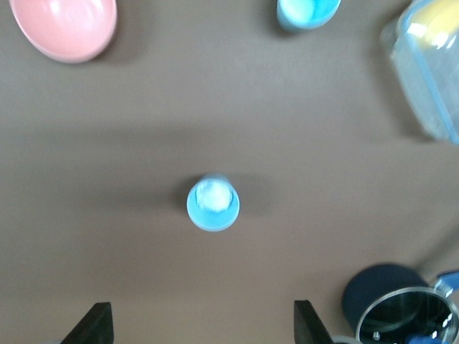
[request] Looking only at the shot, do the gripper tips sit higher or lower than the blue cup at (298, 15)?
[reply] lower
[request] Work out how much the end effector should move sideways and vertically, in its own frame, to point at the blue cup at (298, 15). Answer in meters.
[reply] 0.118 meters right and 0.278 meters up
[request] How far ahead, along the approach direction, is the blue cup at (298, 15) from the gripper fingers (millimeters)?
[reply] 303 millimeters
